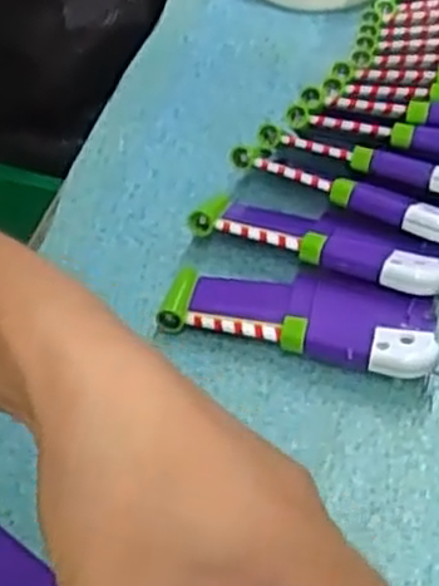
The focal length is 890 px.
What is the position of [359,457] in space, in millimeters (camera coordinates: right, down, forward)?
(56, 66, 350)

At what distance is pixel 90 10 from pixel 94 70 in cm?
4.9

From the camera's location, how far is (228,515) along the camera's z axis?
9.12 inches

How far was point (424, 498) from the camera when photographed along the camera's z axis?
33.9 centimetres

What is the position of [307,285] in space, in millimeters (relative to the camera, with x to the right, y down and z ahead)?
(39, -3, 390)

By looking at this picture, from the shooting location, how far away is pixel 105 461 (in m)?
0.23

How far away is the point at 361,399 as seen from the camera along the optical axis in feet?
1.20

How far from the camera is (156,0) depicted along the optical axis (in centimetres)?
77.1

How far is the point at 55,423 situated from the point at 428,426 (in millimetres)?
183

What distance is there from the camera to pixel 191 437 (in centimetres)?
23.3

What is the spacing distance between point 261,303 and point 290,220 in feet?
0.16

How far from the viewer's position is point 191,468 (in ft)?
0.75

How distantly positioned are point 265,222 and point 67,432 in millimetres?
206

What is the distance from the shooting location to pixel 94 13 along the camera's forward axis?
2.518 feet

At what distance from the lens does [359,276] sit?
15.31 inches

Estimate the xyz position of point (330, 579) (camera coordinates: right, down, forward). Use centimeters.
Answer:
(3.2, 8.2, 25.0)
